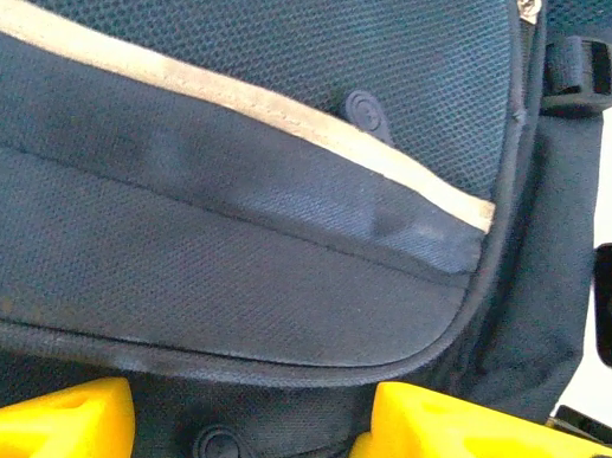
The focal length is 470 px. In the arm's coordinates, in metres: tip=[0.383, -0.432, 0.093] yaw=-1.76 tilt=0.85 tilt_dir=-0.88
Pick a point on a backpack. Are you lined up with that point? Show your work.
Backpack: pixel (210, 253)
Going straight down, the gripper lands at: (213, 392)
Gap right in the image ≈ -0.009 m
Gap up in the image ≈ 0.031 m
Image right, in the arm's axes = (cos(yaw), sin(yaw)) = (cos(-1.76), sin(-1.76)) = (-0.188, -0.982)
Image up, in the arm's axes = (-sin(yaw), cos(yaw)) = (0.982, -0.188)
Move = gap right × image right + gap up × image up = -0.009 × (-0.188, -0.982) + 0.031 × (0.982, -0.188) = (0.032, 0.003) m
Target = tip + move = (0.383, -0.432) + (0.032, 0.003) = (0.415, -0.429) m
Length of the move = √(0.032² + 0.003²) = 0.032 m
Lined up (within 0.02 m)? 0.032 ≥ 0.02, so no
